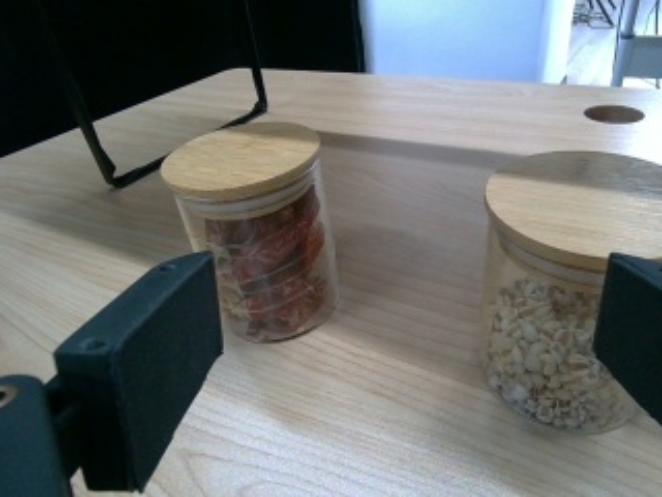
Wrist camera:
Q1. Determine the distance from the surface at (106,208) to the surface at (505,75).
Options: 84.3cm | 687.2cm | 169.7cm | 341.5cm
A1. 169.7cm

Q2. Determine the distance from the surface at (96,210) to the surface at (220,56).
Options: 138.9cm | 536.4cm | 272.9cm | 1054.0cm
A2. 138.9cm

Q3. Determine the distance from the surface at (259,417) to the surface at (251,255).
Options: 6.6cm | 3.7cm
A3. 6.6cm

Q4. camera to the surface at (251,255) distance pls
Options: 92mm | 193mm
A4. 193mm

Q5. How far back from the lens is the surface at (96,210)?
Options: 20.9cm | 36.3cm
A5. 36.3cm

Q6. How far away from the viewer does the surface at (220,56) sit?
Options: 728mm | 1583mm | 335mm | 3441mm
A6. 1583mm

